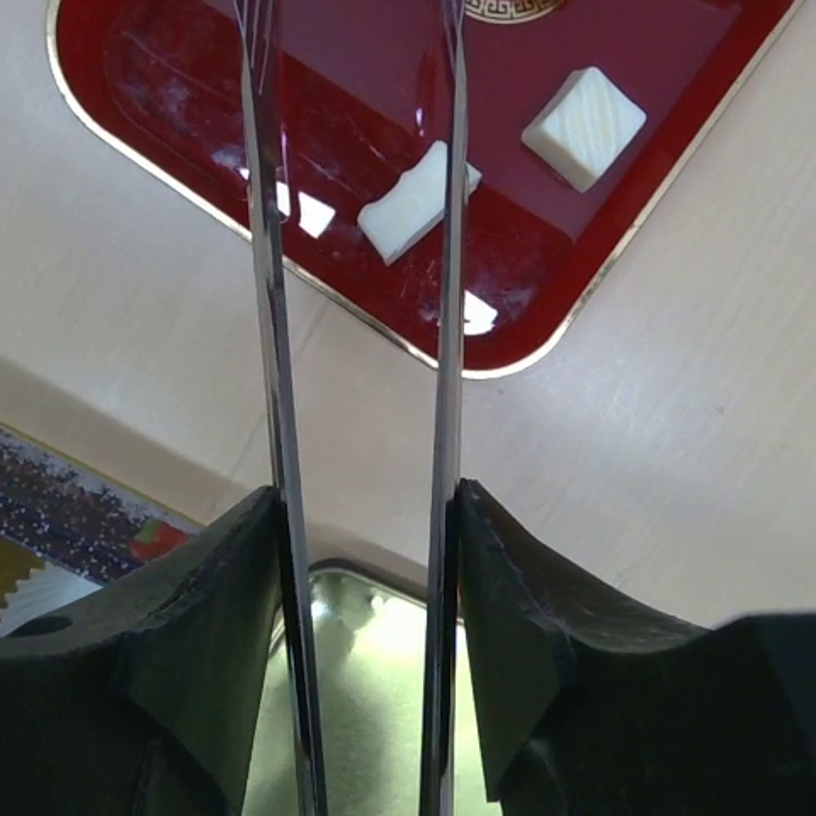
the red tray at pixel (145, 67) depth value: 20 centimeters
gripper advance to level with the tweezers at pixel (259, 26): 13 centimeters
hand lateral shift for the tweezers at pixel (259, 26): 3 centimeters to the left
